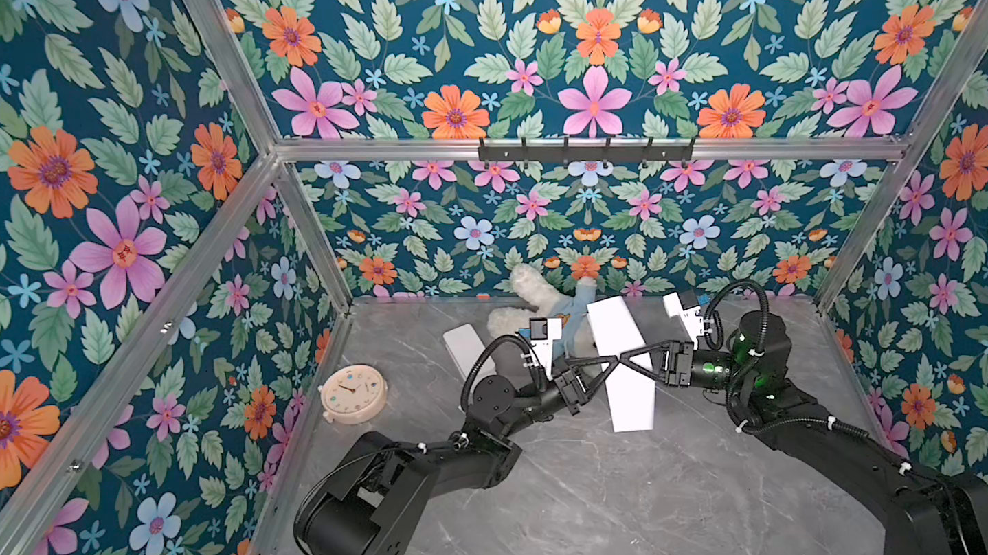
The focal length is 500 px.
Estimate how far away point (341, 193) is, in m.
1.036
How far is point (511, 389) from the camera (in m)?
0.667
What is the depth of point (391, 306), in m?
1.235
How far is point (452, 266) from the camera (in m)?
1.183
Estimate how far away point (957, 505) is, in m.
0.485
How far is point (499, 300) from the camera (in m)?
1.254
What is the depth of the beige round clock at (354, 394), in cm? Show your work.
Endpoints: (319, 394), (389, 394)
True span ≈ 14.3 cm
Apparent span = 389 - 319 = 70 px
Depth = focal length · true span / apparent span = 500 · 14.3 / 70 = 102.1 cm
